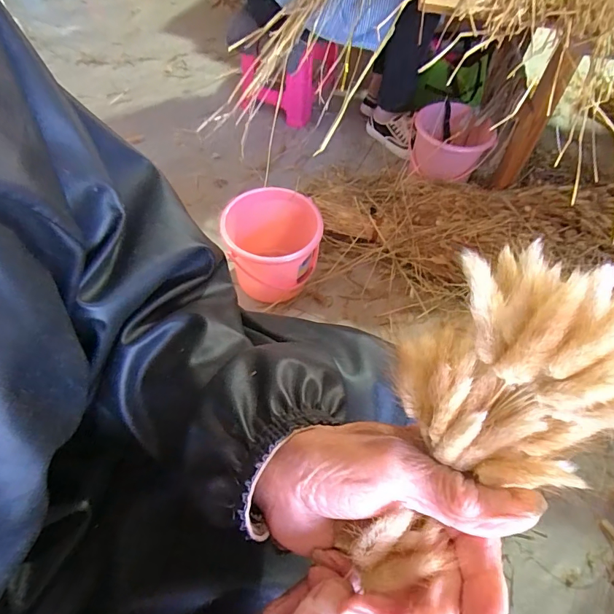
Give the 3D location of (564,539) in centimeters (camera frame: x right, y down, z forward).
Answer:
(47.4, 42.7, 75.4)

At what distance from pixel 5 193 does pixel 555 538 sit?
952 mm

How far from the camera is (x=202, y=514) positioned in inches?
13.36

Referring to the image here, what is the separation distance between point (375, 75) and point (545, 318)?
1506 millimetres

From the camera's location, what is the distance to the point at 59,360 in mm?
230

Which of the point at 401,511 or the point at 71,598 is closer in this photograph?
the point at 401,511

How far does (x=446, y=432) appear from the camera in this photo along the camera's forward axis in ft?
0.582

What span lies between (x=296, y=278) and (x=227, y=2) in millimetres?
1810

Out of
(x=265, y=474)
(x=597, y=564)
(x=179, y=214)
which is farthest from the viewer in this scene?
(x=597, y=564)

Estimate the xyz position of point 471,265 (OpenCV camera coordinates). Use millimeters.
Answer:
(72, -18, 180)

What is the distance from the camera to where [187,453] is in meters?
0.247

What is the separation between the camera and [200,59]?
1663 millimetres

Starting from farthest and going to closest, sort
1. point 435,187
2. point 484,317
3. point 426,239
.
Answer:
1. point 435,187
2. point 426,239
3. point 484,317

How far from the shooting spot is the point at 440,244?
101.1 cm

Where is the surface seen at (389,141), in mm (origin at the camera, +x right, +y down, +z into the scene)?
(273, -553, 1365)

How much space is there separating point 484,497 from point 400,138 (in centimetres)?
135.4

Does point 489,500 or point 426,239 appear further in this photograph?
point 426,239

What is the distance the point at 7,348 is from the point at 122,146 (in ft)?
0.671

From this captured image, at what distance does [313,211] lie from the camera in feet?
3.097

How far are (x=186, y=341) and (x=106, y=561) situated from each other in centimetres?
18.7

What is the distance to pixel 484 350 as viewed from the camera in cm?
17.7

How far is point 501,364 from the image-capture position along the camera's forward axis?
172mm

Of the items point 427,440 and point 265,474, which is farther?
point 265,474
